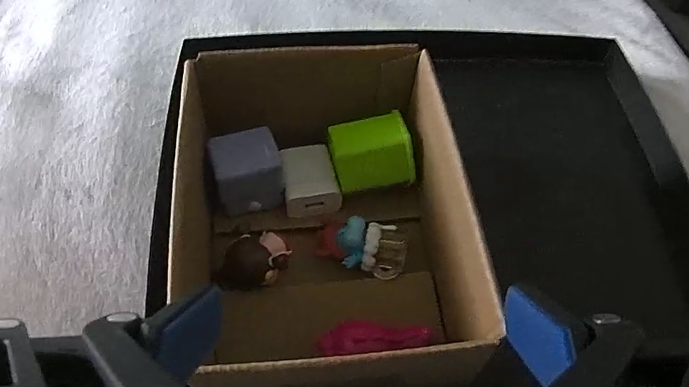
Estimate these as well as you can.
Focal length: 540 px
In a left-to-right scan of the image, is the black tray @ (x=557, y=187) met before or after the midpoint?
After.
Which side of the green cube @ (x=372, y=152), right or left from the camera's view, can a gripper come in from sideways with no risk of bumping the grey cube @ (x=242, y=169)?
Right.
